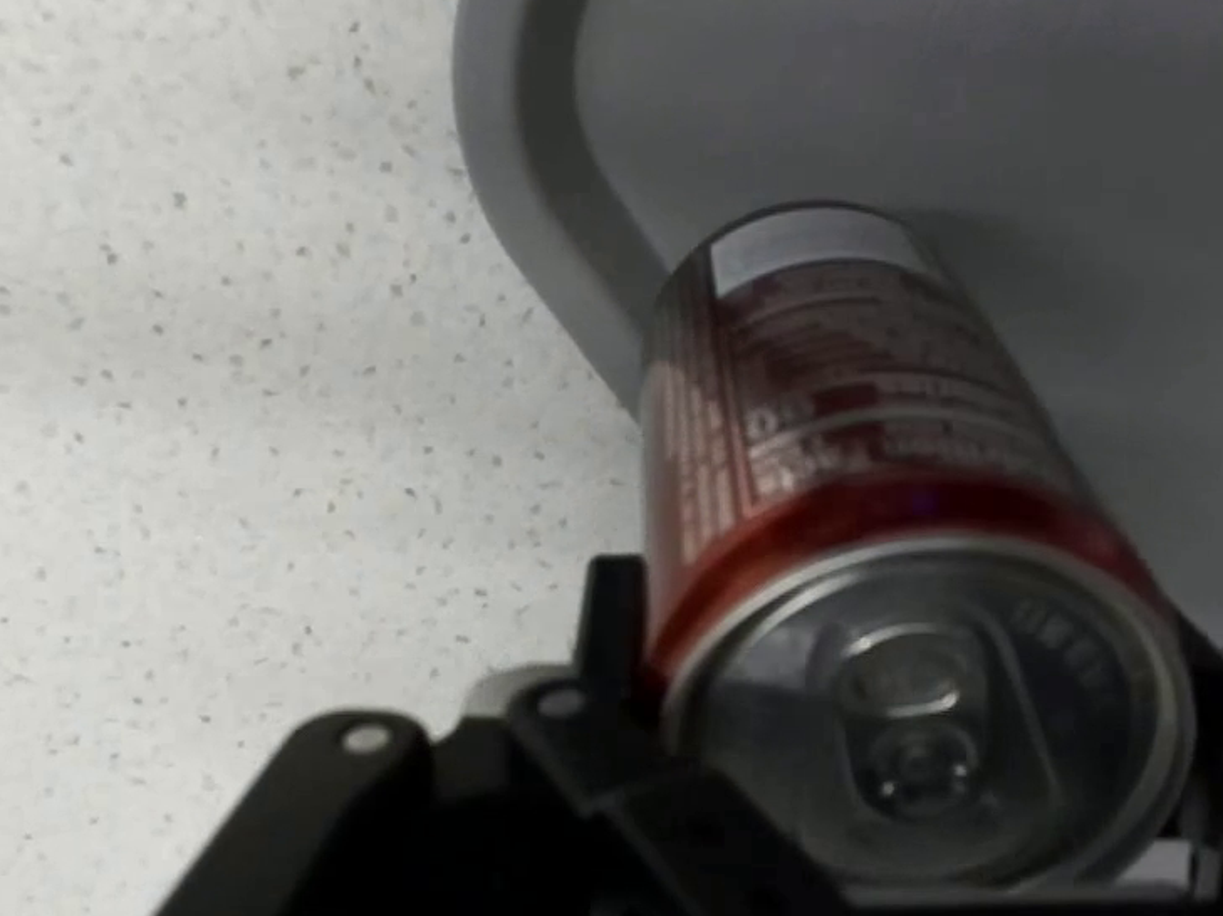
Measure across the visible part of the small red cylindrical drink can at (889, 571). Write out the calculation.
Real size ≈ 5.3 cm
Opposite edges: (661, 718), (1067, 457)
Size in pixels = √((1067 - 661)² + (718 - 457)²) = 483 px
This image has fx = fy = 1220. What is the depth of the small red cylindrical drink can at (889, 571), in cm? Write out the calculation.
Distance from the camera = focal length · real size / size in pixels = 1220 · 5.3 / 483 = 13.4 cm
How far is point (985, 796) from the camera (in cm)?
13.5
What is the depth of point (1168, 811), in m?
0.133
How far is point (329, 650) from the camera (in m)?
0.307
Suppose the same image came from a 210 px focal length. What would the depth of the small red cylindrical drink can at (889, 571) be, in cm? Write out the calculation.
Distance from the camera = focal length · real size / size in pixels = 210 · 5.3 / 483 = 2.3 cm
